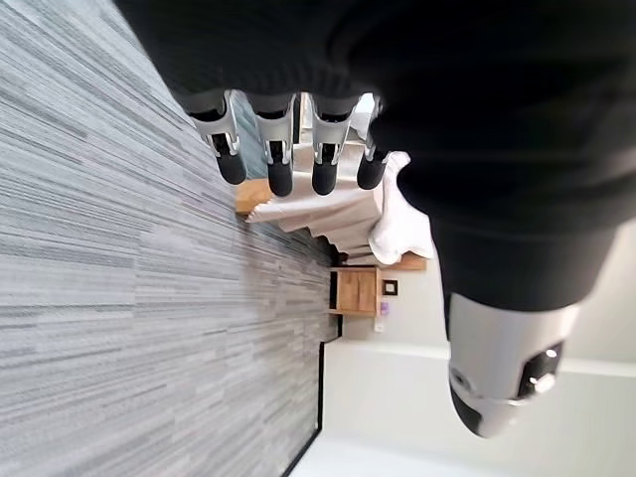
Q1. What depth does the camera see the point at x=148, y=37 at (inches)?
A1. About 2.6 in.

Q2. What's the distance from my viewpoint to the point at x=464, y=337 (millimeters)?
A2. Approximately 83 mm.

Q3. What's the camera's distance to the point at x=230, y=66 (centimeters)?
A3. 7.0 cm, roughly.

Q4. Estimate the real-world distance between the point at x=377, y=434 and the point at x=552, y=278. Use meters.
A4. About 2.051 m apart.

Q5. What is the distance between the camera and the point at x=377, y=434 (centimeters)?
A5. Depth: 180.5 cm.

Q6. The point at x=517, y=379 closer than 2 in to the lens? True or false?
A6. false

